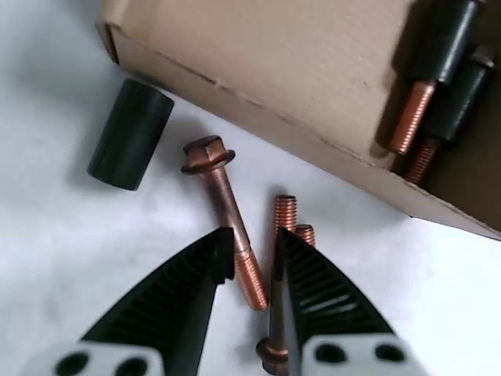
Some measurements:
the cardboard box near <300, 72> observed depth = 14 centimeters
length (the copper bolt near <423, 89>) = 3 centimeters
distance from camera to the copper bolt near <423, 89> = 15 centimeters
